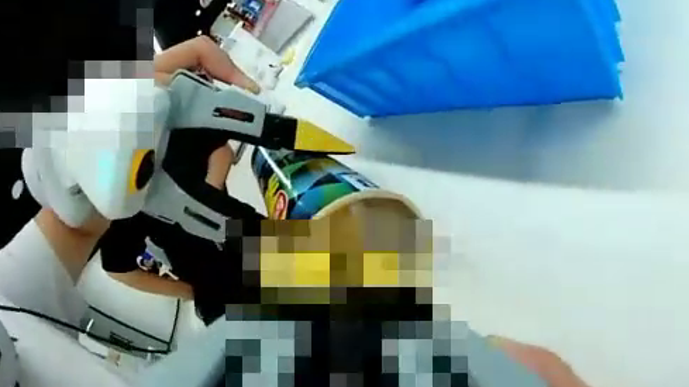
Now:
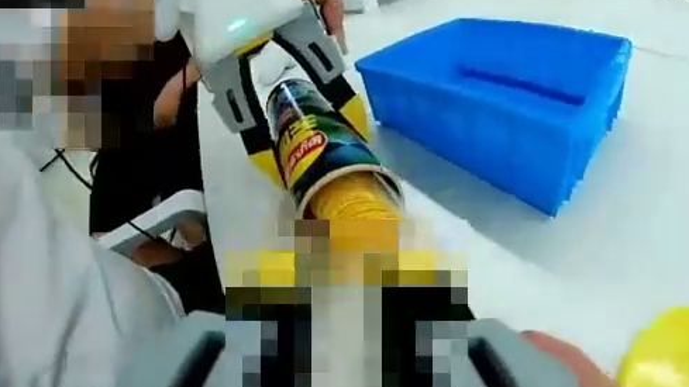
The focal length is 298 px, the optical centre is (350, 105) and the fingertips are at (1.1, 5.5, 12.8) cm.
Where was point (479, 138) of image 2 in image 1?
[473, 63]
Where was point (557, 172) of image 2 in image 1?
[585, 33]
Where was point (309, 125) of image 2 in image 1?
[273, 190]
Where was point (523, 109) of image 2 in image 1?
out of view
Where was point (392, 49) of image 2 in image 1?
[323, 37]
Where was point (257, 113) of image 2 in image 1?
[231, 208]
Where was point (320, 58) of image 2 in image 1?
[234, 116]
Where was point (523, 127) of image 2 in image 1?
[506, 10]
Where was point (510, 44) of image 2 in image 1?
out of view
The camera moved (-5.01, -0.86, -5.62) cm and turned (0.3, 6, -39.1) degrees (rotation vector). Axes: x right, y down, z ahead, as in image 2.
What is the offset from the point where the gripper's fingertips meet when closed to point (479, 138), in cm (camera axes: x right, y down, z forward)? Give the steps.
Match in image 1: (473, 63)
Lens distortion: too large to triangulate
Depth by eye: about 18.6 cm
Right of the camera: about 8.7 cm
Down from the camera: about 2.2 cm
From the fingertips = (right, down, depth) - fingertips = (8.7, 2.2, 18.6) - (1.1, 5.5, 12.8) = (7.6, -3.3, 5.8) cm
Between the fingers? no
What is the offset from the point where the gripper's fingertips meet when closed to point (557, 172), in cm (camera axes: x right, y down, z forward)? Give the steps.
Match in image 1: (585, 33)
Lens distortion: too large to triangulate
Depth by eye: about 13.4 cm
Right of the camera: about 11.5 cm
Down from the camera: about 3.7 cm
From the fingertips = (right, down, depth) - fingertips = (11.5, 3.7, 13.4) - (1.1, 5.5, 12.8) = (10.4, -1.8, 0.6) cm
Between the fingers? no
